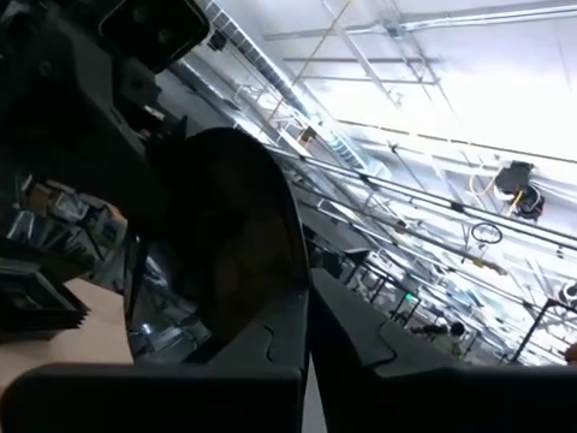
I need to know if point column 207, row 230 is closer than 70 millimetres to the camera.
no
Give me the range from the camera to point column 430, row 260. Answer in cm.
456.9
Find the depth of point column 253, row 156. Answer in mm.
124
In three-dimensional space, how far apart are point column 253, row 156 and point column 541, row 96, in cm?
340.7
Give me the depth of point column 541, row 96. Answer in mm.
2880
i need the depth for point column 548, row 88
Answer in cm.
278.3
